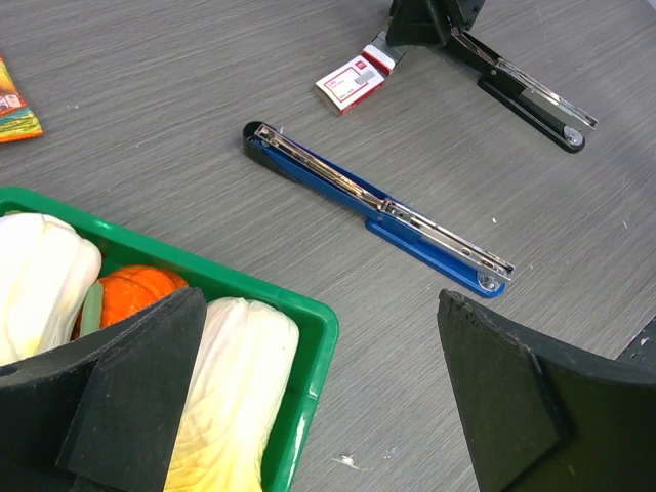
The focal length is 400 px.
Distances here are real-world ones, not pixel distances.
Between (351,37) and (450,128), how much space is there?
0.151 metres

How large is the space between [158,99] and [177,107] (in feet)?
0.059

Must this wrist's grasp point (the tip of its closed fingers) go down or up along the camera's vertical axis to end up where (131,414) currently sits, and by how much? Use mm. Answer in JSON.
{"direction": "down", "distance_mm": 21}

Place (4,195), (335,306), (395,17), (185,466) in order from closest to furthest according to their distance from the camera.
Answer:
1. (185,466)
2. (4,195)
3. (335,306)
4. (395,17)

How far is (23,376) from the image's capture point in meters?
0.069

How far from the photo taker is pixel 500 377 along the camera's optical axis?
97mm

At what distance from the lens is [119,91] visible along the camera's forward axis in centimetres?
35.7

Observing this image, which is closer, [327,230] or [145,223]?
[145,223]

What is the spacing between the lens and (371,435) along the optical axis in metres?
0.330

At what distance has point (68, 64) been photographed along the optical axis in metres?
0.352

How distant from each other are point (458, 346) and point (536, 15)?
1.978 ft

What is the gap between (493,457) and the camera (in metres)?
0.101

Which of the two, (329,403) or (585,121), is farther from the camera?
(585,121)

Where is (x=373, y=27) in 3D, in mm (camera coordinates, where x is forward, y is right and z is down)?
(462, 52, -255)

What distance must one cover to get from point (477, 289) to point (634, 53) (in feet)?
1.598

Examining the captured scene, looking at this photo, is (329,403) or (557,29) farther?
(557,29)

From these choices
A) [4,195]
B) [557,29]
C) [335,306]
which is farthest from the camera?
[557,29]

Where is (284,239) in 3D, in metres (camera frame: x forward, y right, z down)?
(0.359, -0.040, -0.008)

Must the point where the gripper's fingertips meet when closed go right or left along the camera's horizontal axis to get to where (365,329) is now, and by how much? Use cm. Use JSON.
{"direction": "right", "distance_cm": 3.5}

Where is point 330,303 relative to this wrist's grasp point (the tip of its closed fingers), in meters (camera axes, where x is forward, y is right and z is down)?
(0.204, 0.005, 0.031)

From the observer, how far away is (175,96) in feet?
1.217

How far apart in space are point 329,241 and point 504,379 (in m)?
0.281

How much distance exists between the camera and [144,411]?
99 millimetres

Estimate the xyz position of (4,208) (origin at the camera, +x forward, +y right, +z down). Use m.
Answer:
(0.254, -0.207, -0.025)

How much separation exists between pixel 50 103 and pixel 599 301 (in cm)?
56.9

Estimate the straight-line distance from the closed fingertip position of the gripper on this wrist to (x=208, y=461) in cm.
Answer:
13.6

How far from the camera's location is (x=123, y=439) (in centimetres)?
9.0
